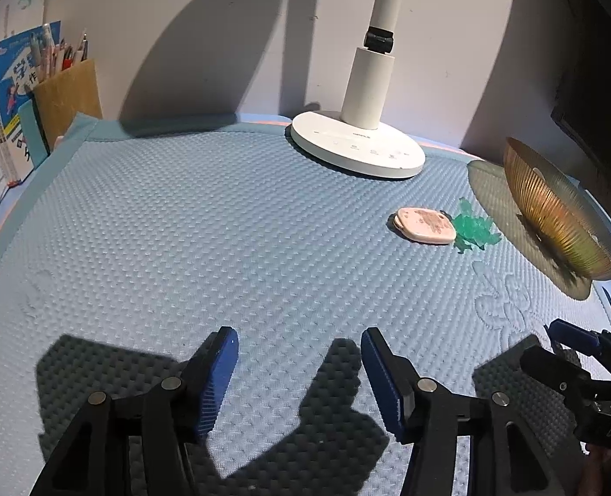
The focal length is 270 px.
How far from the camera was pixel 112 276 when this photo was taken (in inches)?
5.02

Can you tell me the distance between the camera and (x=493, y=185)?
306mm

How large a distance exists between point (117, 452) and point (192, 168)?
214 mm

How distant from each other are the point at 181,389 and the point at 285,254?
0.104m

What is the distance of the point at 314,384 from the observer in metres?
0.110

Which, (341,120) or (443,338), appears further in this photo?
(341,120)

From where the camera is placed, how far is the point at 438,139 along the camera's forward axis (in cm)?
39.7

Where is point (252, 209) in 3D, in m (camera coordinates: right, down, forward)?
(-0.038, -0.027, 0.184)

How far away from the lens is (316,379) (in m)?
0.112

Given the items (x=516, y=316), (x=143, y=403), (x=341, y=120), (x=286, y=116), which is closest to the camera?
(x=143, y=403)

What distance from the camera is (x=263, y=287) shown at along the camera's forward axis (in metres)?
0.142

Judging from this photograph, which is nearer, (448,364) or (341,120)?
(448,364)

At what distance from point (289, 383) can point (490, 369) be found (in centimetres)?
12.5

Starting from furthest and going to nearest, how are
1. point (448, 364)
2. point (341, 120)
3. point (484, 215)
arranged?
point (341, 120), point (484, 215), point (448, 364)

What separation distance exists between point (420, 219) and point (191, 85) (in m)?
0.335

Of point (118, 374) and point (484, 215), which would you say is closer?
point (118, 374)

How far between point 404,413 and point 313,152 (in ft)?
0.746

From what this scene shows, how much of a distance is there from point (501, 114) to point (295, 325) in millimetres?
527

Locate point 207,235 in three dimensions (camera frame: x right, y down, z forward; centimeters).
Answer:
(-6.2, -0.9, 16.2)

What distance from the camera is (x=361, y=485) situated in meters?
0.078

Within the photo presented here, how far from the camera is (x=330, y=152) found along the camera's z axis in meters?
0.233

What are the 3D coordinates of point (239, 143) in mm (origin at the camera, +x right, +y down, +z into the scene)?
(-66, -107, 249)

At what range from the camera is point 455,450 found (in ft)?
0.143
